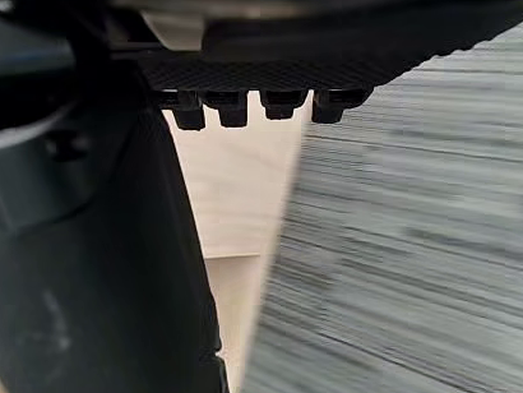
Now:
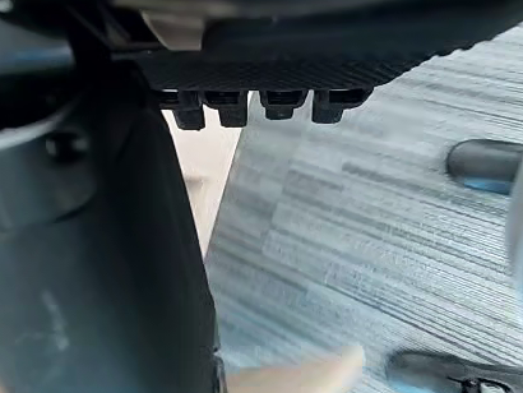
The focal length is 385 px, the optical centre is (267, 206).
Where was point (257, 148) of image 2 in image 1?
[304, 217]
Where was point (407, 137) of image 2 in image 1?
[479, 196]
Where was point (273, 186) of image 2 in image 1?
[326, 256]
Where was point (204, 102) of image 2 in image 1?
on the gripper
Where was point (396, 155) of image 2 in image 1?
[467, 215]
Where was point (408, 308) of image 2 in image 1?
[499, 386]
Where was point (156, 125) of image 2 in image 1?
on the gripper
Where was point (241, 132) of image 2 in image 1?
[285, 196]
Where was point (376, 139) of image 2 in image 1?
[443, 199]
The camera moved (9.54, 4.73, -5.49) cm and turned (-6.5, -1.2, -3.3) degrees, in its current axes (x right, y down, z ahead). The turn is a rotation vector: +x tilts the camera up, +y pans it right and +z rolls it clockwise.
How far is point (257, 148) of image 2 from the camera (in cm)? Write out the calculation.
Same point in image 1: (304, 217)
Lens distortion: small
Corrected for the turn = (304, 217) rotated by (6.5, 1.2, 3.3) degrees = (313, 176)
Shift in x = 313 - 257 = 56 px
Pixels from centre = 313 - 267 = 46 px
Depth = (focal length * move right - pixels from centre * move ahead) / shift = (385 * 9.54 - 46 * (-5.49)) / 56 = (3672.9 - (-252.54)) / 56 = 3925.44 / 56 = 70.1 cm
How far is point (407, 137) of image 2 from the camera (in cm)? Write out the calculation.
Same point in image 1: (479, 196)
Lens distortion: small
Corrected for the turn = (479, 196) rotated by (6.5, 1.2, 3.3) degrees = (493, 164)
Shift in x = 493 - 407 = 86 px
Pixels from centre = 493 - 267 = 226 px
Depth = (focal length * move right - pixels from centre * move ahead) / shift = (385 * 9.54 - 226 * (-5.49)) / 86 = (3672.9 - (-1240.74)) / 86 = 4913.64 / 86 = 57.1 cm
